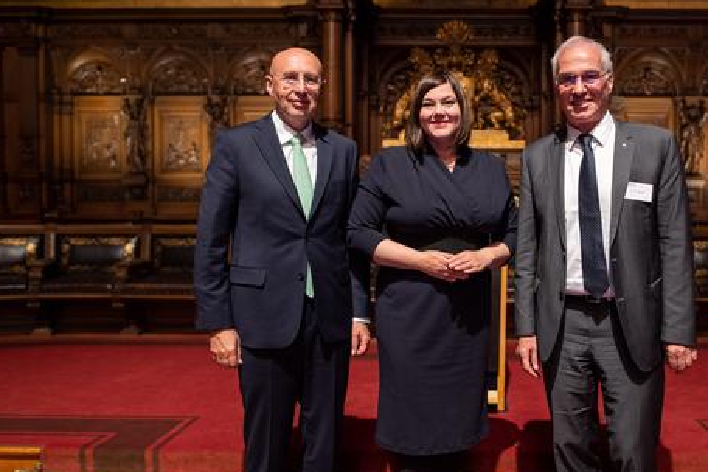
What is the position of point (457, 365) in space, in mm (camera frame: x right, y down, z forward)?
(358, 445, 2353)

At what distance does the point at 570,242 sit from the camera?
2293 mm

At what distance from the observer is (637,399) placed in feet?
7.22

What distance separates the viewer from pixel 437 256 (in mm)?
2261

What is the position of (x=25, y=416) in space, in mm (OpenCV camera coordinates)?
(-1764, 989, 4097)

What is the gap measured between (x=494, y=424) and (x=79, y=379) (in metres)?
2.97

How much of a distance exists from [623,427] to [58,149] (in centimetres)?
877

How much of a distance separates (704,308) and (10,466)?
538cm

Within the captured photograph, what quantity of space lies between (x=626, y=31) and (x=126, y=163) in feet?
21.5

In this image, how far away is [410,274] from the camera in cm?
236

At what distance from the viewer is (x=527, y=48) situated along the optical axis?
337 inches

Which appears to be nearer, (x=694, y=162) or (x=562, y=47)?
(x=562, y=47)

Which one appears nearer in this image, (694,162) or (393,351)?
(393,351)

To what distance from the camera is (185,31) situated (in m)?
9.15

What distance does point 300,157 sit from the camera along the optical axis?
245 centimetres

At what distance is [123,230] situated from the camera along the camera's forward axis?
7411 mm

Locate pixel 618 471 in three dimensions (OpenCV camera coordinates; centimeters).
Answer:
(90, 80, 226)

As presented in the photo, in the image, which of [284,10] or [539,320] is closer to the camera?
[539,320]

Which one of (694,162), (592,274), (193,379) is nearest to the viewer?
(592,274)

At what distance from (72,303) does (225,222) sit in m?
5.00

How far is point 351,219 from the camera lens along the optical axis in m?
2.45

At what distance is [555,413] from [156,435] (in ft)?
6.82

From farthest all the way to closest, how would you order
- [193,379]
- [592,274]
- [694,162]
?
[694,162], [193,379], [592,274]
